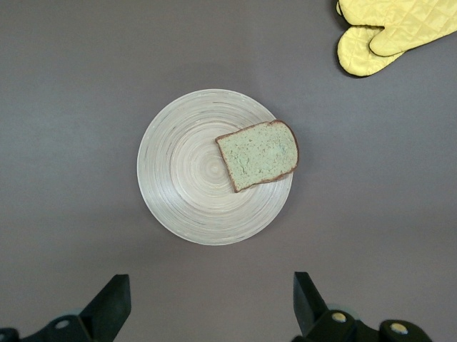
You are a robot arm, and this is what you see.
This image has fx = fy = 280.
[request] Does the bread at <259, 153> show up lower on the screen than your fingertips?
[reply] No.
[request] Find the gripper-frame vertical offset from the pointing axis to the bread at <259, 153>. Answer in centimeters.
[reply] Shift 6.9 cm up.
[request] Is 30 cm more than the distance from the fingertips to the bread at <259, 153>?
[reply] No.
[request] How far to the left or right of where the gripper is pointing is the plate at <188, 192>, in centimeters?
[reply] Best guess: 7.7 cm to the left.
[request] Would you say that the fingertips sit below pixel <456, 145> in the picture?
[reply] Yes.
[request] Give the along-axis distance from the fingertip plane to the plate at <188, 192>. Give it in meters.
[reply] 0.399 m forward.
